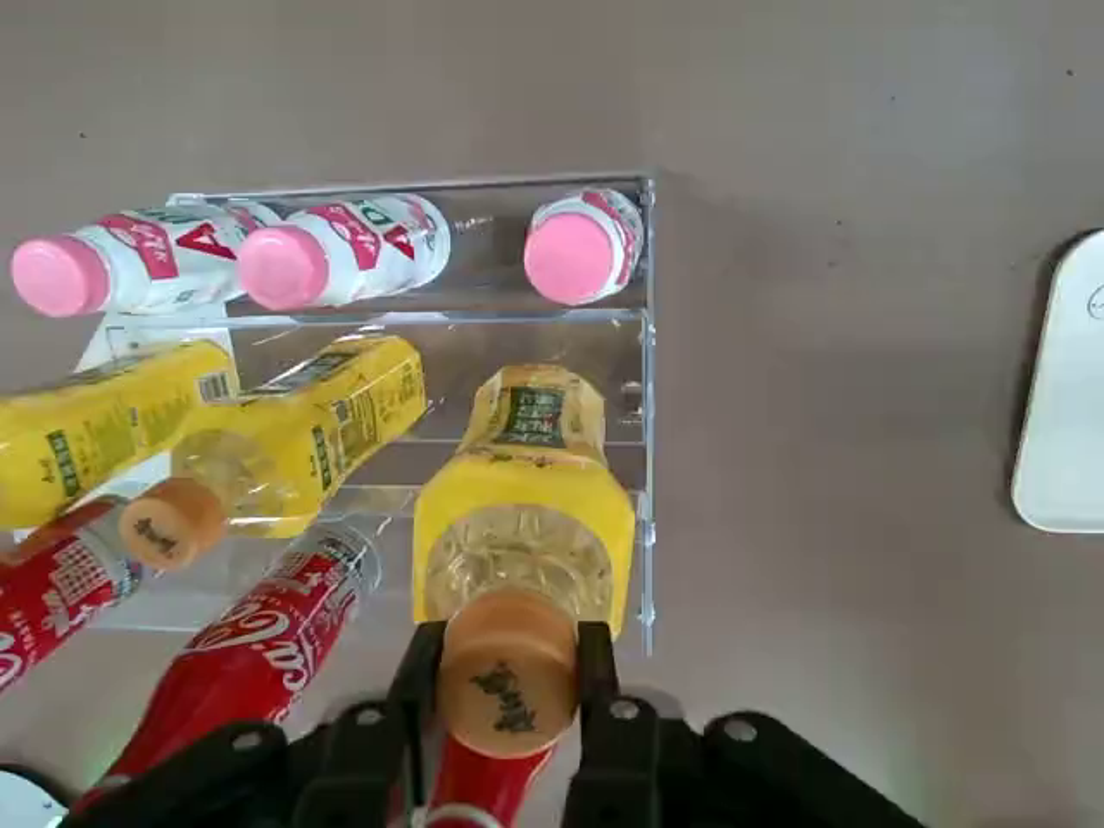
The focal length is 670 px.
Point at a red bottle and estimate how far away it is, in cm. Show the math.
Location: (66, 573)
Edges: (21, 544), (84, 624)
Size in pixels = √((84 - 21)² + (624 - 544)²) = 102 px
Actual size ≈ 4.4 cm
Depth = focal length · actual size / size in pixels = 670 · 4.4 / 102 = 28.9 cm
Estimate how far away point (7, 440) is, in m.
0.292
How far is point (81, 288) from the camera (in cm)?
33.4
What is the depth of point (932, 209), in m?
0.448
